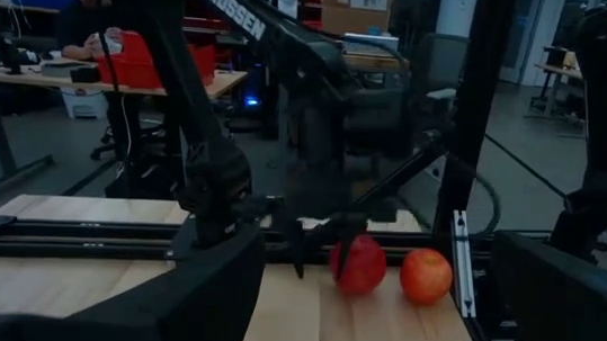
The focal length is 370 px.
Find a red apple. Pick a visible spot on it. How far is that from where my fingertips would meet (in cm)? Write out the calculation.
Where the fingertips would meet: at (386, 249), depth ~ 11.0 cm
Red apple: at (426, 271), depth ~ 49.9 cm
Ahead = object depth - fingertip depth = 49.9 - 11.0 = 38.9 cm
Right of the fingertips ~ 9.0 cm
Down from the fingertips ~ 9.9 cm
Straight-line distance = sqrt(ahead**2 + right**2 + down**2) = sqrt(38.9**2 + 9.0**2 + 9.9**2) = 41.1 cm
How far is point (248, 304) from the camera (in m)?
0.092
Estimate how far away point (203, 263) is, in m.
0.079
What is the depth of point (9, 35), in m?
1.803
